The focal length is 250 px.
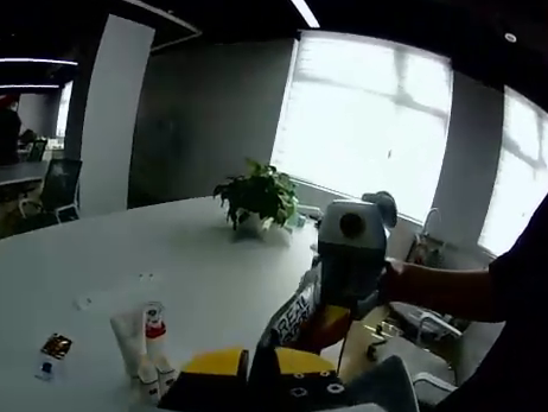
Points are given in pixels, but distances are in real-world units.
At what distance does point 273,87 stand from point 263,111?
0.305 m

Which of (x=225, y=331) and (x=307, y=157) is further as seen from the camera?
(x=307, y=157)

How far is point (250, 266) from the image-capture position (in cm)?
90.9

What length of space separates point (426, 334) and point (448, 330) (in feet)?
0.824

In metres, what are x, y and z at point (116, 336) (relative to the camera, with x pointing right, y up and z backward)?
(-0.231, -0.190, -0.280)

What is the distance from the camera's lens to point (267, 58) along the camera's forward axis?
2599 millimetres

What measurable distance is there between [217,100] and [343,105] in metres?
1.516

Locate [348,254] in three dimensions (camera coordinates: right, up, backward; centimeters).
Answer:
(7.9, -4.9, -25.3)

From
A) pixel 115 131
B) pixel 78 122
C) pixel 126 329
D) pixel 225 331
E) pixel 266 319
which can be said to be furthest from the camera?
pixel 115 131

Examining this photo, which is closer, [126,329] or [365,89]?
[126,329]

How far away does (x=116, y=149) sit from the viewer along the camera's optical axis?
2498 millimetres

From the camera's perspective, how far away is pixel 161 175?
11.092ft

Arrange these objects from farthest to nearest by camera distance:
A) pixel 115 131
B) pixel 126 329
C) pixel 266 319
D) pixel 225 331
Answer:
pixel 115 131 > pixel 266 319 > pixel 225 331 > pixel 126 329

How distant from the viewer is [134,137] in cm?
351.3

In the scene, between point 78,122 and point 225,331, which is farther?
point 78,122

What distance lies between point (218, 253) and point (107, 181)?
2.391m

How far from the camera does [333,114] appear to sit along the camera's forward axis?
2.461 metres

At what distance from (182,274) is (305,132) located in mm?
2227

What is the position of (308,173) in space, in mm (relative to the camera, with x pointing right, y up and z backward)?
(376, 345, -2657)

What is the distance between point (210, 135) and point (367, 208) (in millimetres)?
3007

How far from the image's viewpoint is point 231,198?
117.4 cm

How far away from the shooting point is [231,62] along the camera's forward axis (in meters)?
2.767

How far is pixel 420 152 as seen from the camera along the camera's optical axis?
7.001 feet
